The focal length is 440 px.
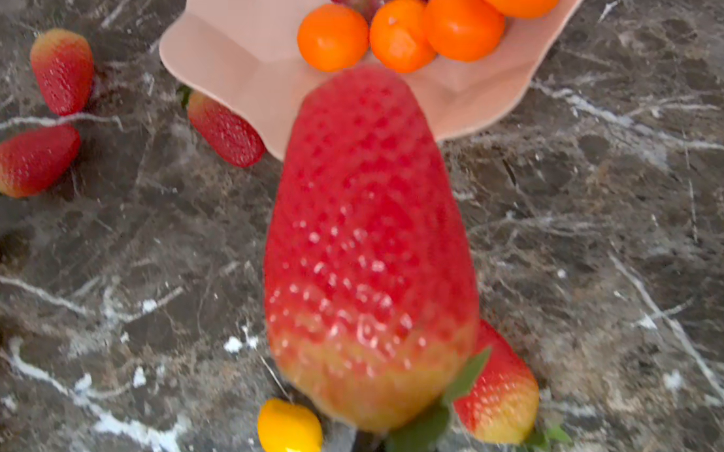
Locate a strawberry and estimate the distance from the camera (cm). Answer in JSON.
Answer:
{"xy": [369, 248], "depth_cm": 7.1}

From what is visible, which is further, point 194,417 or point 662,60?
point 194,417

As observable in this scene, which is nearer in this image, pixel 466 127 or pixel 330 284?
pixel 330 284

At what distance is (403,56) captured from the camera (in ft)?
0.806

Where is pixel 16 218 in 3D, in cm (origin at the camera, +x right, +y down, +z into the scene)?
(-24.7, -0.7, 33.7)

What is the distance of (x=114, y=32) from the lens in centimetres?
34.4

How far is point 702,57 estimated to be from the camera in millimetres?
230

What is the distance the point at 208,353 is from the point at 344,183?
0.239 m

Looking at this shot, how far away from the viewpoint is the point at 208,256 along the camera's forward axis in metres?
0.293

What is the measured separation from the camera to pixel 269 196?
0.288m

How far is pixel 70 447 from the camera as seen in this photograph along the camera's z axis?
0.297 metres

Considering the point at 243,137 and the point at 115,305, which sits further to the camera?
the point at 115,305

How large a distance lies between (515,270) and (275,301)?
7.53 inches

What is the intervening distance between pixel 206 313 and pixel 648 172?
27.0cm

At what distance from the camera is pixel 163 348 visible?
291mm

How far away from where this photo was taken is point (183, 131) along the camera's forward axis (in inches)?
12.31

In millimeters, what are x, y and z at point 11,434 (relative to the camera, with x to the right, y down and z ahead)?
(-218, 119, 309)

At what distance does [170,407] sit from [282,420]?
3.19 inches
